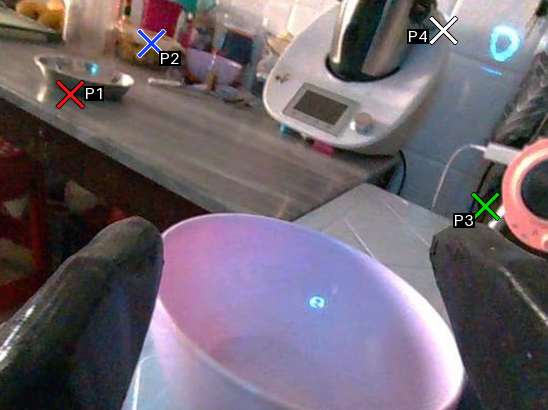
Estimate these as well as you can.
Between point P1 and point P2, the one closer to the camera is point P1.
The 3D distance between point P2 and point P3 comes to 79 cm.
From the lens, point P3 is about 81 cm away.
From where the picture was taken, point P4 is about 78 cm away.
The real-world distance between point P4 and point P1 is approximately 65 cm.
